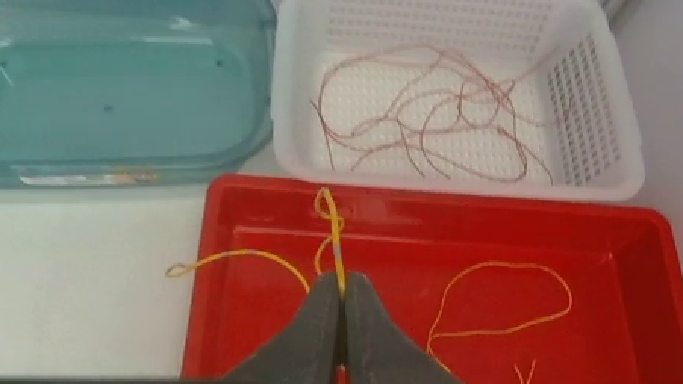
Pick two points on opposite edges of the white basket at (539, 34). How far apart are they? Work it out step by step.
Real span: about 37.4 cm
Edge pixels: (275, 69), (629, 95)
Span in the image = sqrt((629 - 275)^2 + (95 - 69)^2) = 355 px
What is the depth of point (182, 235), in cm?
59.4
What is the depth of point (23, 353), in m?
0.522
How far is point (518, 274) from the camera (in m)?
0.617
